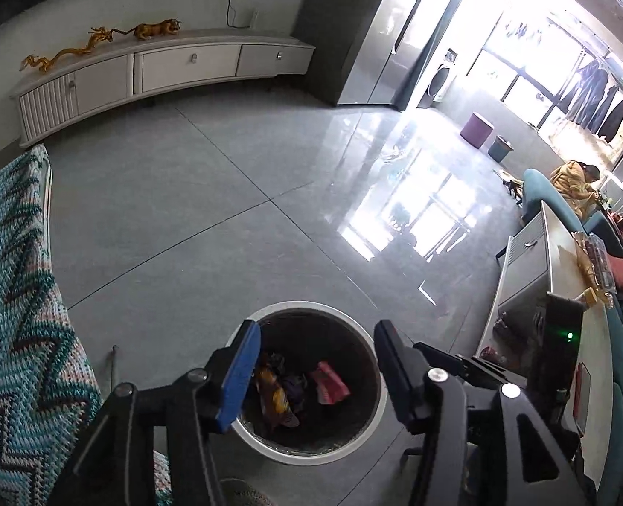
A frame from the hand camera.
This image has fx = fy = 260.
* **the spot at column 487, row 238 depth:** 1255 mm.
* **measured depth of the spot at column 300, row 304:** 393 mm.
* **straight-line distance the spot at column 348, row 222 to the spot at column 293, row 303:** 603 mm.
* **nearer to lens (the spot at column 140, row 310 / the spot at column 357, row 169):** The spot at column 140, row 310.
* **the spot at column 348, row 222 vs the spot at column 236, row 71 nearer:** The spot at column 348, row 222.
